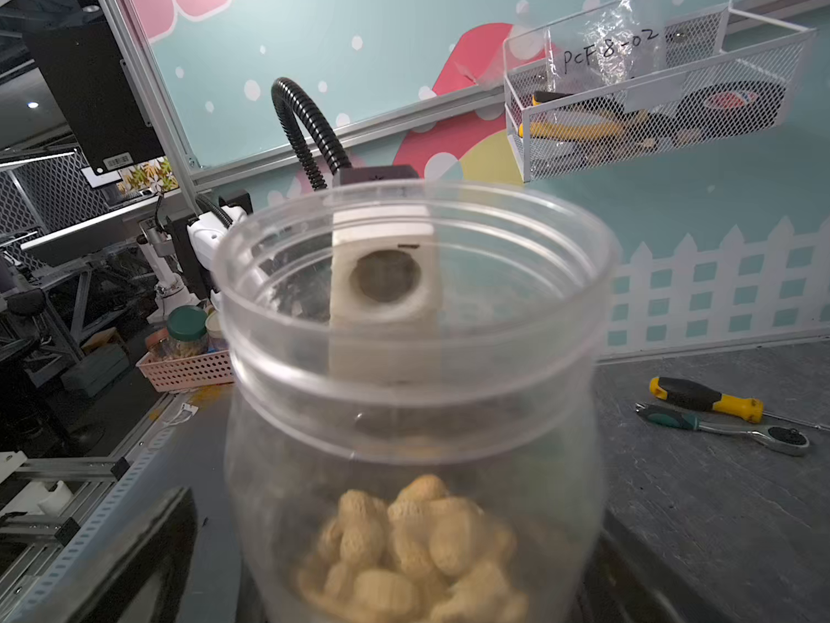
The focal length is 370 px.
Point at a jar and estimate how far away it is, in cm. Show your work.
Position in the image: (188, 333)
Opposite edges: (185, 305), (185, 357)
Size in the image = 357 - 305 = 52 px
Actual size ≈ 10.9 cm
Distance from the camera = focal length * actual size / size in the image = 370 * 10.9 / 52 = 77.6 cm
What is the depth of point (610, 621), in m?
0.075
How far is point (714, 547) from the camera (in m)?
0.360
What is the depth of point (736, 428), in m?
0.443
